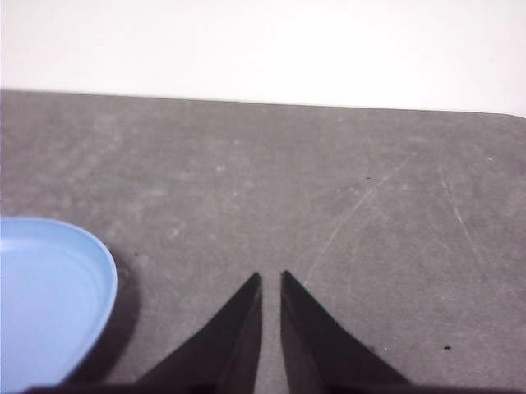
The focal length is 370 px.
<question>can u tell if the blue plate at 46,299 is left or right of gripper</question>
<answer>I'm going with left.</answer>
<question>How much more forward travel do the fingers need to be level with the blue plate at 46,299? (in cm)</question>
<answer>Still 12.4 cm.</answer>
